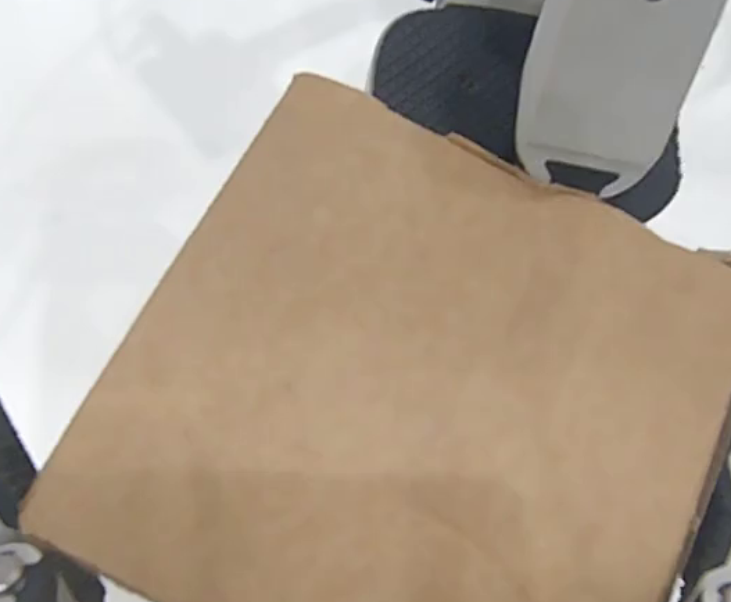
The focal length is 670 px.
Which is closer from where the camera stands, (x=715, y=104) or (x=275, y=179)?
(x=275, y=179)

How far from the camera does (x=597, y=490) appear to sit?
3.57 inches

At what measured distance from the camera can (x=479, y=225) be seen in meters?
0.106

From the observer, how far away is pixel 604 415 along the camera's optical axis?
0.095m

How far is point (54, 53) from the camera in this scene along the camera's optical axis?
23.5cm

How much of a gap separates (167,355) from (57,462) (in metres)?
0.020

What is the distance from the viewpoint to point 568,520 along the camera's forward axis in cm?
8.9

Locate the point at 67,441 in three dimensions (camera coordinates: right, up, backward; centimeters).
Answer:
(-4.0, -1.9, -8.8)

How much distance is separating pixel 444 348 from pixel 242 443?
0.032 metres

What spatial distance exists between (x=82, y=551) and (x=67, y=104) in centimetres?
18.2

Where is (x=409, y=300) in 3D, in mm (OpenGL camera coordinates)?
(7, 0, -100)

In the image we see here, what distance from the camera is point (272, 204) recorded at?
0.106 meters

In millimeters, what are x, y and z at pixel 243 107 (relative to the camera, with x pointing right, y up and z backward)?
(-40, 63, -229)

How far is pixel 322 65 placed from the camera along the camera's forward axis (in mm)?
241

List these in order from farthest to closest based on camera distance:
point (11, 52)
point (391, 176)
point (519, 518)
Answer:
point (11, 52) → point (391, 176) → point (519, 518)

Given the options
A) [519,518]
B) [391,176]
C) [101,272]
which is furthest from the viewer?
[101,272]

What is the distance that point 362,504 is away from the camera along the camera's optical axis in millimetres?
87

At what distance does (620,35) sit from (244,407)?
0.230 feet

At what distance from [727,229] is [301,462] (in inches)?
7.50

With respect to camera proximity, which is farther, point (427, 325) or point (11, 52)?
point (11, 52)

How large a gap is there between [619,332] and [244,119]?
0.530ft

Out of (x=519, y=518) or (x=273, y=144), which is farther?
(x=273, y=144)

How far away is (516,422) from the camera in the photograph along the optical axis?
9.4 centimetres
